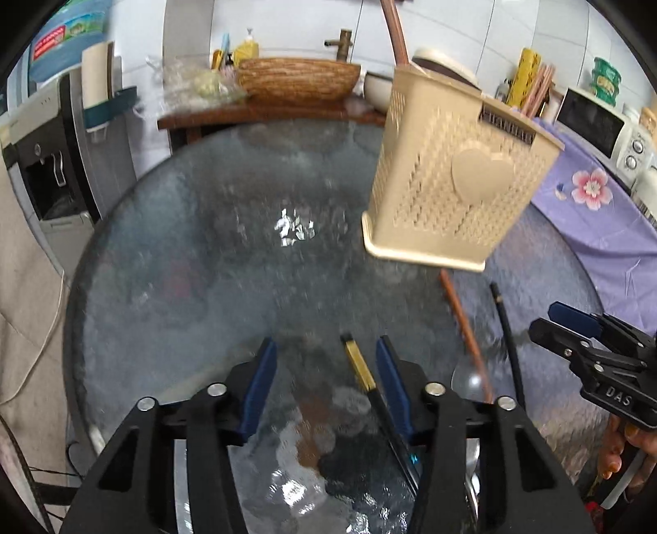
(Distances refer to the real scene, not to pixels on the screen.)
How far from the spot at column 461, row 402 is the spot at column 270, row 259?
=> 174 mm.
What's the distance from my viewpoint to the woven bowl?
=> 502 mm.
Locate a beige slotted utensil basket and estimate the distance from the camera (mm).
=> column 451, row 176, 154 mm
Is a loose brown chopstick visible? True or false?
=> True.
